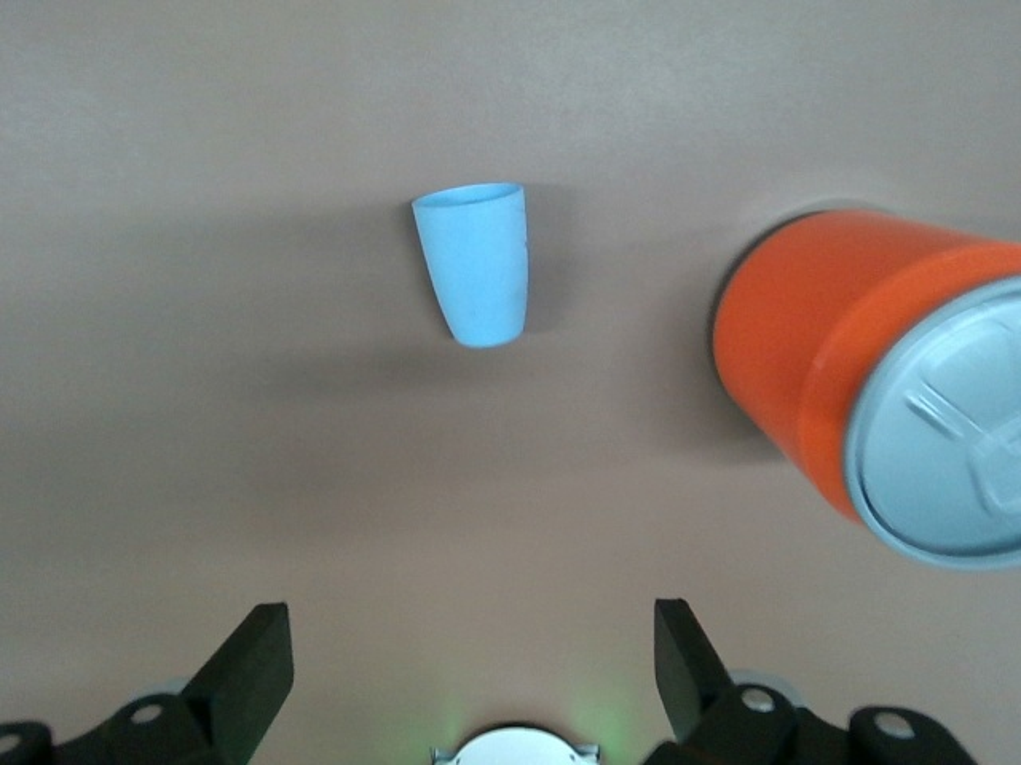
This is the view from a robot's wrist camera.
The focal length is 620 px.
Measured across, the light-blue cup comes to 3 in.
Tip to tip, the light-blue cup measures about 5 in.
